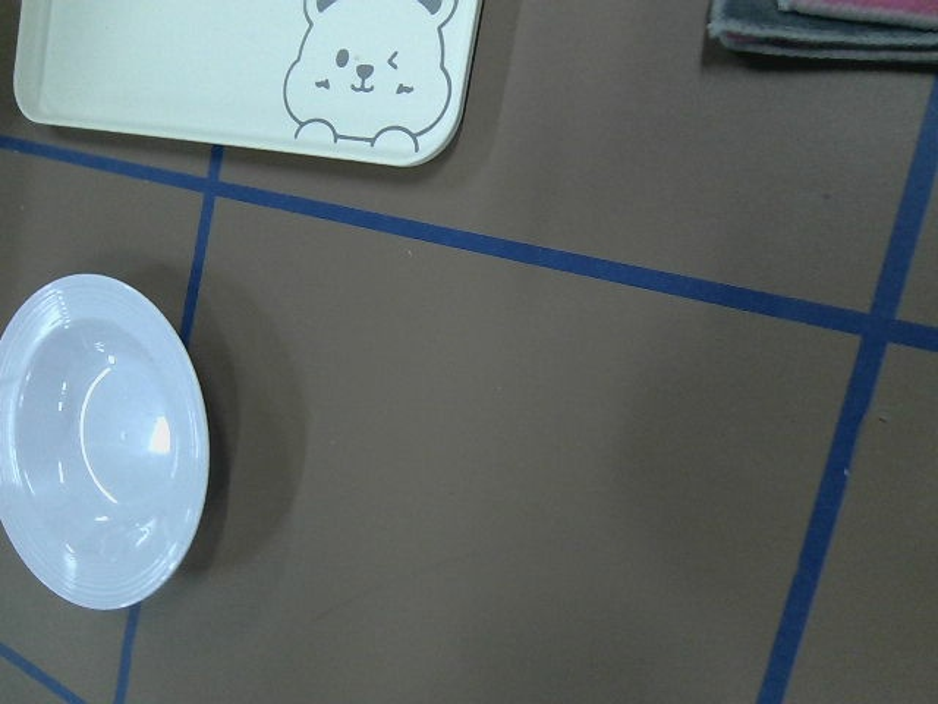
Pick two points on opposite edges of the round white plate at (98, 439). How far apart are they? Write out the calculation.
True size ≈ 21.9 cm
Edges: (104, 276), (104, 609)
Apparent size = 609 - 276 = 333 px
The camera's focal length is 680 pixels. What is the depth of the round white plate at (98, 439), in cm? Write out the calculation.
Depth = focal length · true size / apparent size = 680 · 21.9 / 333 = 44.7 cm
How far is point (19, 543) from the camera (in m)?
0.480
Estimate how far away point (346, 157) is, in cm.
38.9
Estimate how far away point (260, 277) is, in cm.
43.1
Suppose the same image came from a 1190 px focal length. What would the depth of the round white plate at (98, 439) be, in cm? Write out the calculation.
Depth = focal length · true size / apparent size = 1190 · 21.9 / 333 = 78.3 cm
